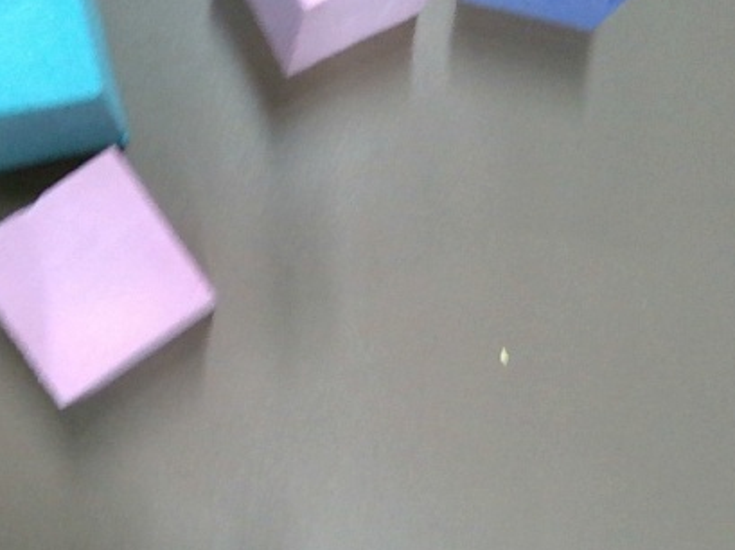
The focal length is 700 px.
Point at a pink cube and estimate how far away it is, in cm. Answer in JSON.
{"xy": [87, 277], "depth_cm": 22.5}
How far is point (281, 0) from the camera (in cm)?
24.4
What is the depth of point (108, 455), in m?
0.29
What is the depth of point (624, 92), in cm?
29.8
